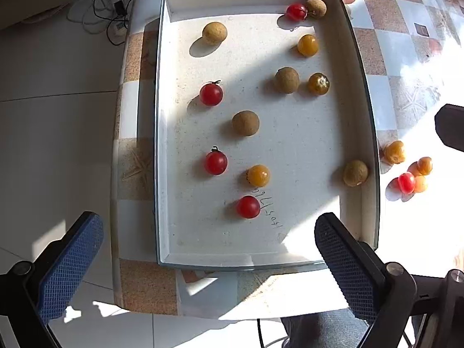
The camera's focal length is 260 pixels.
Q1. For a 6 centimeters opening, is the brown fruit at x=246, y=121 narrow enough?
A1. Yes.

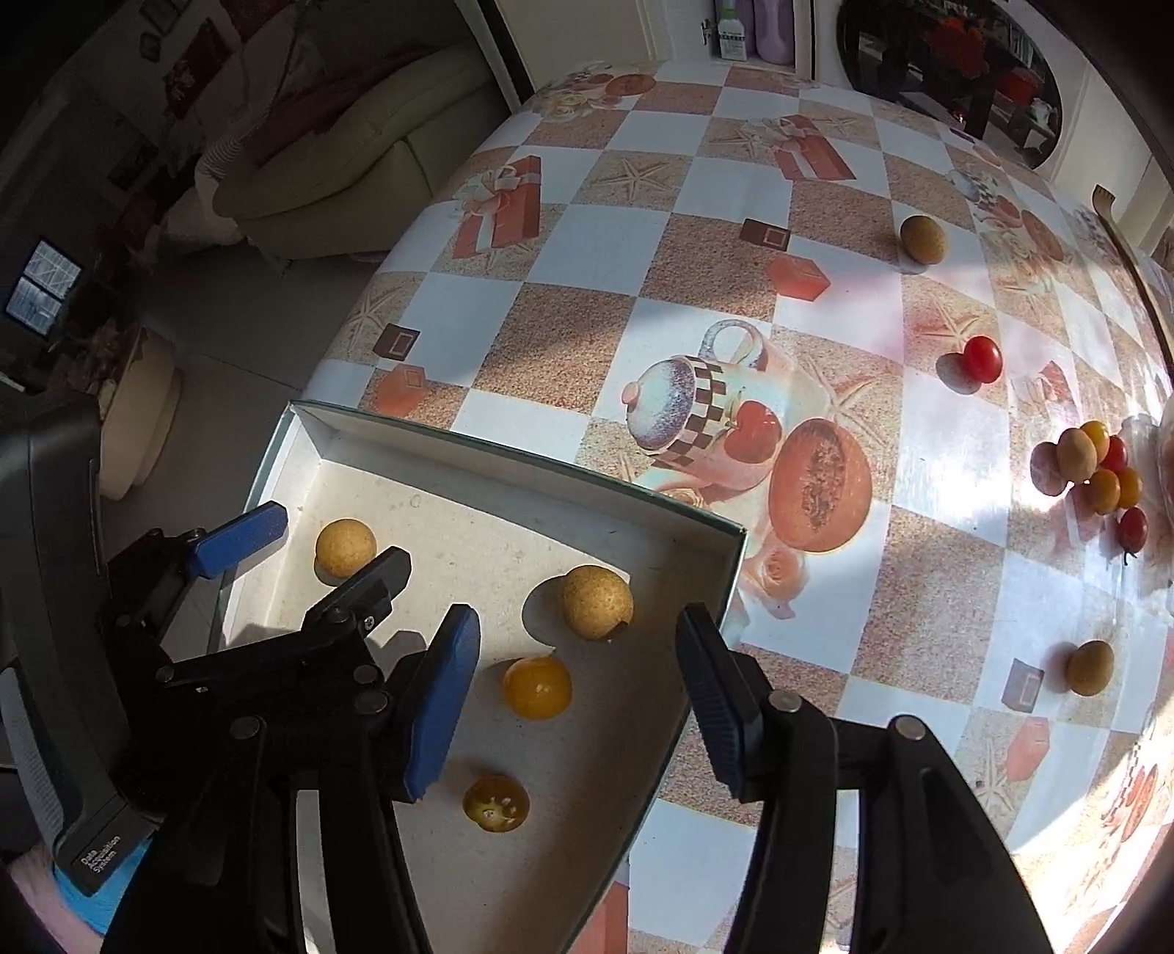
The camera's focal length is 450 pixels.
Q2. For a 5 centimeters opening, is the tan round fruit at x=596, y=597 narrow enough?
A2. Yes.

